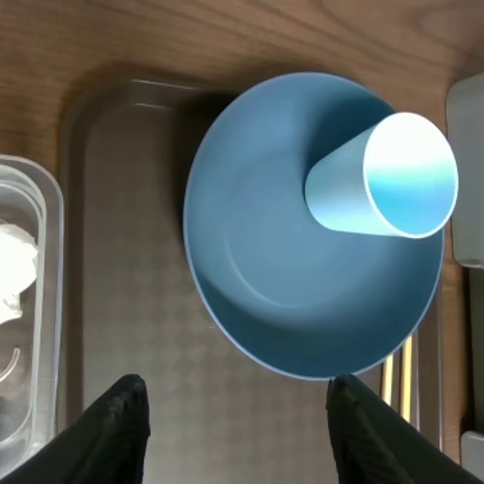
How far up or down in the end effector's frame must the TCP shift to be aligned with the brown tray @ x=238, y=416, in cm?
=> down by 17.2 cm
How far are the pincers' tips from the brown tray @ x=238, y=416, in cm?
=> 23.0 cm
